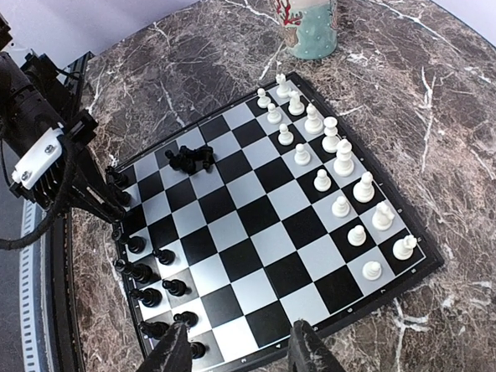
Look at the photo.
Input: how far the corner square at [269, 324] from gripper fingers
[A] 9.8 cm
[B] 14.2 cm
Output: B
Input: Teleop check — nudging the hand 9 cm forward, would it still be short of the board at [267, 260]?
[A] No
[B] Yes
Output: B
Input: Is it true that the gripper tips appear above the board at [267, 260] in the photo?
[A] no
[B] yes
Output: A
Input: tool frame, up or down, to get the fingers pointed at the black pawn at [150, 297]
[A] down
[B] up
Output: A
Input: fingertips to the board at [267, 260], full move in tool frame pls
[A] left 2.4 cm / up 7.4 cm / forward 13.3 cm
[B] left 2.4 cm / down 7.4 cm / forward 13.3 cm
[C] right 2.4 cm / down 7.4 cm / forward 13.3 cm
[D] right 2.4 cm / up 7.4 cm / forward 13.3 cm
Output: C
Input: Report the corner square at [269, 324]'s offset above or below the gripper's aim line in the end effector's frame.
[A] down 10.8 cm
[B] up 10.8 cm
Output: A
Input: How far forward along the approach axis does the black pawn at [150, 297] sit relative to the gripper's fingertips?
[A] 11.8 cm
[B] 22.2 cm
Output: A
